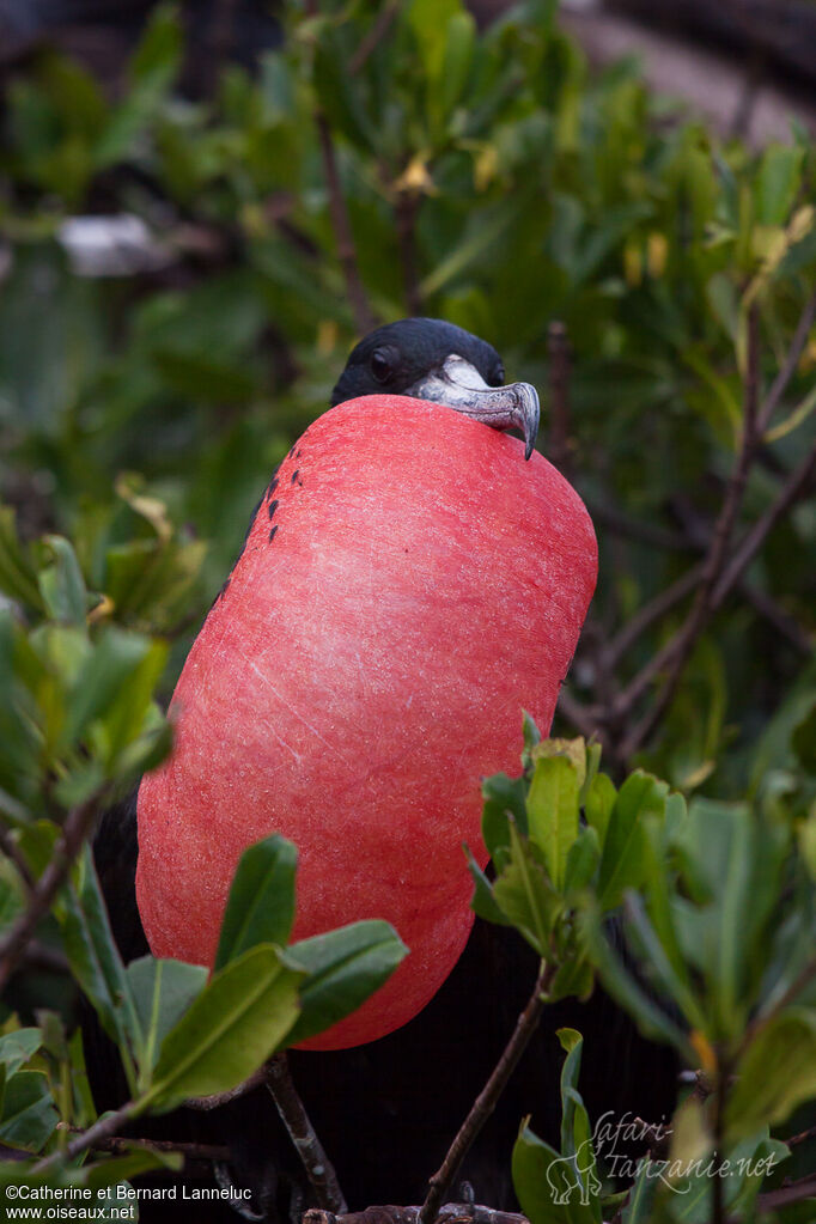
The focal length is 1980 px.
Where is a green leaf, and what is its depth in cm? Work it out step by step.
Location: (97, 954)
Edge pixels: (85, 846), (126, 1066)
Size in pixels = sqrt((126 - 85)**2 + (1066 - 846)**2) = 224 px
Actual size ~ 7.5 cm
Depth = focal length * actual size / size in pixels = 1980 * 7.5 / 224 = 66.3 cm
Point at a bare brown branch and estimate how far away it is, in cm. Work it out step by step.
Location: (304, 1136)
Edge pixels: (271, 1059), (338, 1212)
Size in pixels = sqrt((338 - 271)**2 + (1212 - 1059)**2) = 167 px
Actual size ~ 6.4 cm
Depth = focal length * actual size / size in pixels = 1980 * 6.4 / 167 = 75.9 cm
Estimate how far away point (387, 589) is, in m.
0.730
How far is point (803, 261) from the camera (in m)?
1.042
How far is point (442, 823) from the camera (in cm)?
73.0
